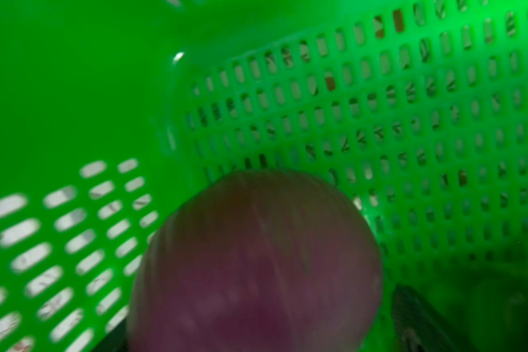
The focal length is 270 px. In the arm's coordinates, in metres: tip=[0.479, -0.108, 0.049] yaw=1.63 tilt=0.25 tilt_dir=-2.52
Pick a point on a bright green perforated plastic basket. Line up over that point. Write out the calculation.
Bright green perforated plastic basket: pixel (424, 56)
Where the gripper would land: (286, 252)
Error right in the picture ≈ 0.049 m
Error up in the picture ≈ 0.079 m
Picture right, in the arm's axes = (cos(yaw), sin(yaw)) = (cos(1.63), sin(1.63)) = (-0.059, 0.998)
Picture up, in the arm's axes = (-sin(yaw), cos(yaw)) = (-0.998, -0.059)
Move = error right × picture right + error up × picture up = 0.049 × (-0.059, 0.998) + 0.079 × (-0.998, -0.059) = (-0.082, 0.044) m
Target = tip + move = (0.479, -0.108) + (-0.082, 0.044) = (0.397, -0.064) m
Distance to move = √((-0.082)² + 0.044²) = 0.093 m
Lined up to begin with (within 0.02 m)? 0.093 ≥ 0.02, so no
